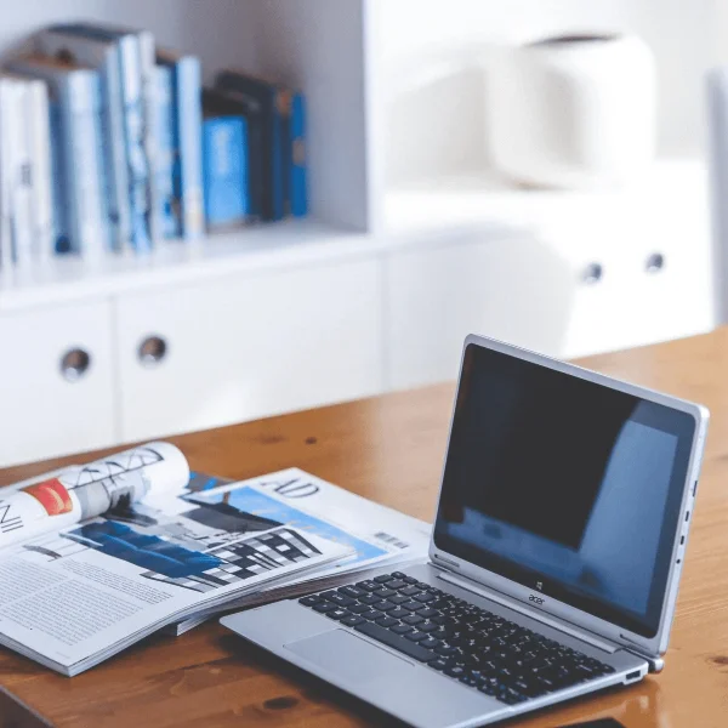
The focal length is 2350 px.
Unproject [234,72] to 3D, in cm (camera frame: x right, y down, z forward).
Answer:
(-24, -55, 444)

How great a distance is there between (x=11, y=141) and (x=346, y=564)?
210 centimetres

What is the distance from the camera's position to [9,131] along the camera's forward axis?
12.7 ft

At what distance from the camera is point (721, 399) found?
2632mm

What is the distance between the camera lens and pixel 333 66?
13.8 feet

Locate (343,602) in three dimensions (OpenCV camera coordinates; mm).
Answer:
(-15, 183, 1805)

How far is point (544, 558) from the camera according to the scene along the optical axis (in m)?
1.76

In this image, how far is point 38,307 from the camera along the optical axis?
12.2 ft

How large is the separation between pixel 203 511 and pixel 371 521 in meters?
0.15

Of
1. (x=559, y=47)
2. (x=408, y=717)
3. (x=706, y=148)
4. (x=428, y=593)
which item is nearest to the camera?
(x=408, y=717)

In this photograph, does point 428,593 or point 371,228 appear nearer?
point 428,593

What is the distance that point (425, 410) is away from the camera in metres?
2.58

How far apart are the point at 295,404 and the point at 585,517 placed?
2.47 metres

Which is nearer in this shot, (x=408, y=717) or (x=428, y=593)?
(x=408, y=717)

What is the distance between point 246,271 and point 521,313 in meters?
0.68

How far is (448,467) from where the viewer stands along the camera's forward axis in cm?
190

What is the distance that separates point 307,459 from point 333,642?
0.64 meters

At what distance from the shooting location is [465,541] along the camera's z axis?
186 cm

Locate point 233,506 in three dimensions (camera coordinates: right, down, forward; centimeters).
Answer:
(-12, 13, 210)

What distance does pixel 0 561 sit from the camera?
1.95 metres

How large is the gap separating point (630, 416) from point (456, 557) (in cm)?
25

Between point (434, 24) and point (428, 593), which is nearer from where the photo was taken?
point (428, 593)

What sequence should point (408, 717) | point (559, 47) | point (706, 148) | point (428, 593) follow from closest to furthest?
1. point (408, 717)
2. point (428, 593)
3. point (706, 148)
4. point (559, 47)
